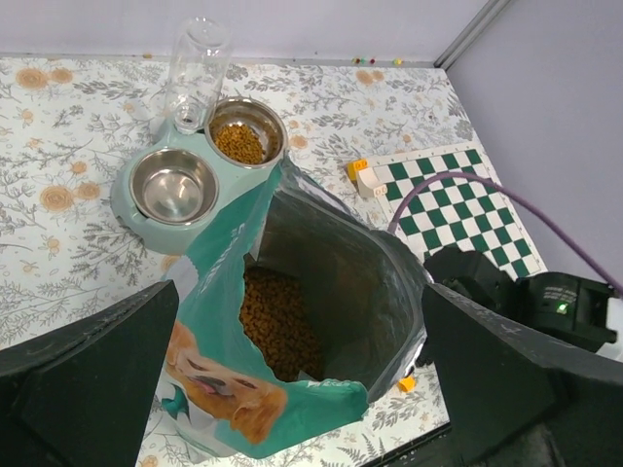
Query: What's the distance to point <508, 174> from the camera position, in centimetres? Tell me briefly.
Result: Point <508, 174> has a depth from the camera of 95.9 centimetres.
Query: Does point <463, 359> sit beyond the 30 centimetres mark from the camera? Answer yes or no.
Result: No.
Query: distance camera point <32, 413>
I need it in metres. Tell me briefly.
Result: In this image, the depth of point <32, 413> is roughly 0.070 metres.
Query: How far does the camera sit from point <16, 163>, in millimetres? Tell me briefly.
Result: The estimated depth of point <16, 163> from the camera is 555 millimetres.
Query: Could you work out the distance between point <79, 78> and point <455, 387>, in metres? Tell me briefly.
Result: A straight line from point <79, 78> to point <455, 387> would be 0.719 metres long.
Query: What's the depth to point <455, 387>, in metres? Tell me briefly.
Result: Point <455, 387> has a depth from the camera of 0.118 metres.
